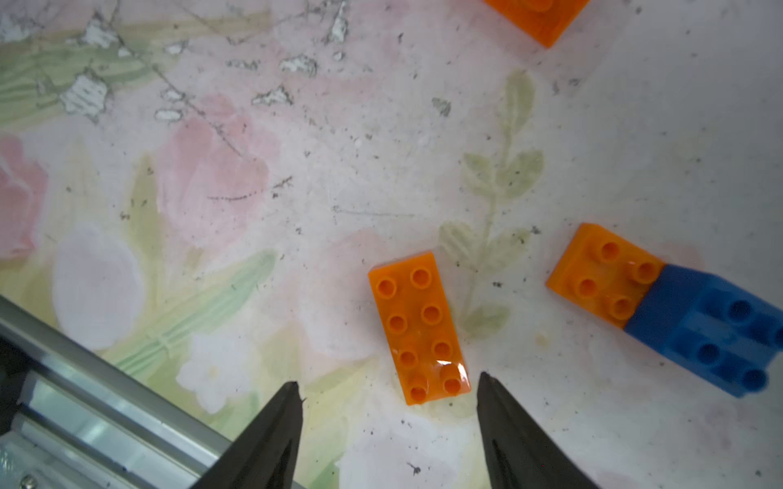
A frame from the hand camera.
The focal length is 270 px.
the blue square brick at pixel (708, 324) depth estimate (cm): 9.5
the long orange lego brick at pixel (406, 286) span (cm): 6.2
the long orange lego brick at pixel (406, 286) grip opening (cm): 3.0
